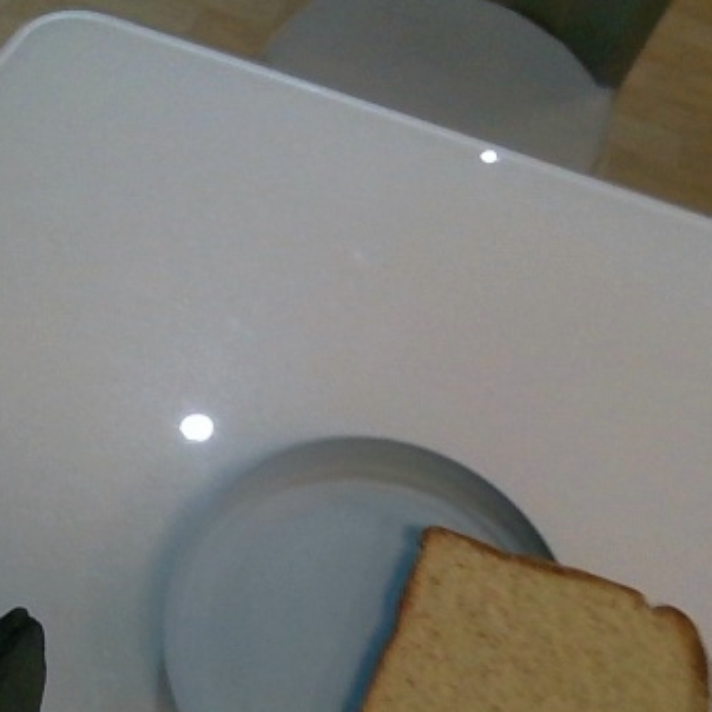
Prompt: What's the distance to the plate seen at x=258, y=651 from the camera position? Reply in plain English.
Response: It's roughly 39.9 cm from the lens.

Prompt: Gripper needs to face the plate seen at x=258, y=651. What's the shift across and up/down? Reply in plain English.
Response: The move is 3.3 cm left and 20.5 cm down.

